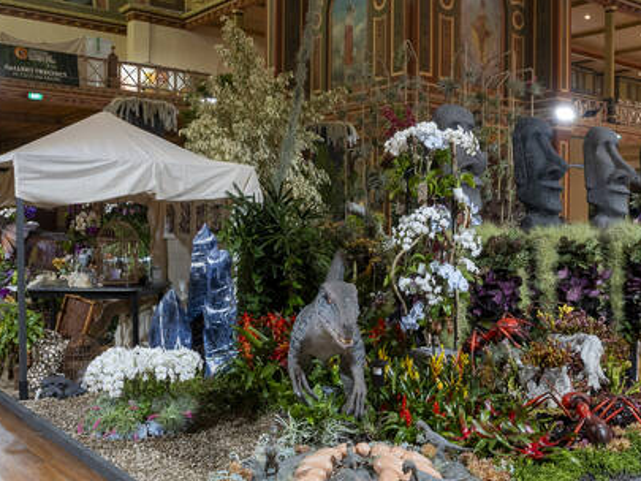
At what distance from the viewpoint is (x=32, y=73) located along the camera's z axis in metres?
15.2

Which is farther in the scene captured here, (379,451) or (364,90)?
(364,90)

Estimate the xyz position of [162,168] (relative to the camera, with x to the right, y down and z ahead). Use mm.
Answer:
(-1274, -593, 5896)

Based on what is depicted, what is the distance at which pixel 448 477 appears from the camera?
3.19m

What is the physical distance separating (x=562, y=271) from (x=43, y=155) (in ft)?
13.3

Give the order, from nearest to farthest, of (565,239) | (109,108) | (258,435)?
1. (258,435)
2. (565,239)
3. (109,108)

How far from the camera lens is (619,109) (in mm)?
15939

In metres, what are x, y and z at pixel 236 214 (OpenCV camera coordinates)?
(-0.59, -0.19, 5.13)

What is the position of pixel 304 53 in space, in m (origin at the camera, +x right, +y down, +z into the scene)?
(-0.10, -1.33, 4.95)

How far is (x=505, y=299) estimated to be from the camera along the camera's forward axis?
4962 mm

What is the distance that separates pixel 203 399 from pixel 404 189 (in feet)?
6.32

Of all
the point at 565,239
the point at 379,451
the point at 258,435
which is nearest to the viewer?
the point at 379,451

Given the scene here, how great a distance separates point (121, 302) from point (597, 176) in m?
4.59

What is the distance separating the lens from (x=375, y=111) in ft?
39.6

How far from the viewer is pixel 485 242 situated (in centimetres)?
509

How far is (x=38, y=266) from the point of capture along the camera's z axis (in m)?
9.85

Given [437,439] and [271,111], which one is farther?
[271,111]

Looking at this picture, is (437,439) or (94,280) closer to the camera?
(437,439)

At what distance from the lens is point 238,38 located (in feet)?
37.6

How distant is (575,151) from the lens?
52.8ft

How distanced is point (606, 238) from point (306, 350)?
3122 millimetres

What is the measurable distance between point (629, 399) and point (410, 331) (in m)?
1.37

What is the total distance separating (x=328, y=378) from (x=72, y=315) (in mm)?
3329
